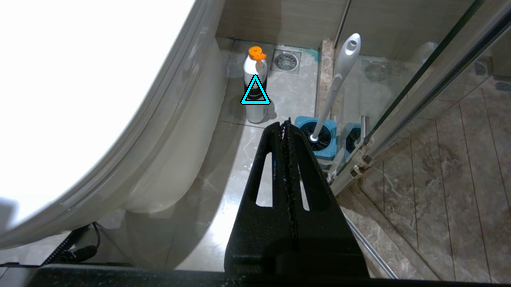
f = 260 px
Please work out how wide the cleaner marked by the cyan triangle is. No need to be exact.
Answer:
It measures about 6 cm.
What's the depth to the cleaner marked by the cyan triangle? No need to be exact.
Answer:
65 cm or so.
